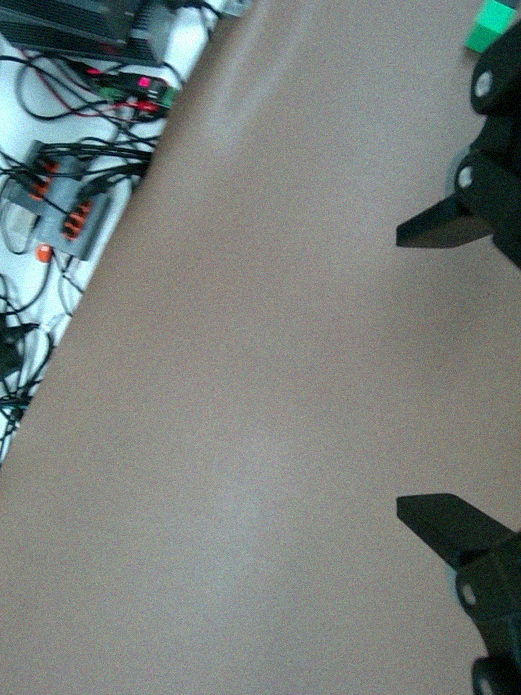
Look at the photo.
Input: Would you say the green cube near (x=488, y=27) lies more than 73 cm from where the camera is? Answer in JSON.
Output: {"result": false}
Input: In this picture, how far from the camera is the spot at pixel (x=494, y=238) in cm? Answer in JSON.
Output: {"result_cm": 8.8}
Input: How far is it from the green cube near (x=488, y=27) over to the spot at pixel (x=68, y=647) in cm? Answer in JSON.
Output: {"result_cm": 91.6}
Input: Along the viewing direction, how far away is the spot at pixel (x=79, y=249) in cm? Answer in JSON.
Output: {"result_cm": 58.2}
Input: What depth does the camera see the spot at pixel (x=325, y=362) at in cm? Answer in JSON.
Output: {"result_cm": 51.6}
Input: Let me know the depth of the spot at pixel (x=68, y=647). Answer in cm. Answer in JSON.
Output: {"result_cm": 52.2}
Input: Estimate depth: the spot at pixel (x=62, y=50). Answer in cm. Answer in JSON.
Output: {"result_cm": 60.9}
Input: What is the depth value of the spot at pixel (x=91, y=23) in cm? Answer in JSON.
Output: {"result_cm": 54.2}
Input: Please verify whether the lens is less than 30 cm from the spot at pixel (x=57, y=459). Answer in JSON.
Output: {"result": false}
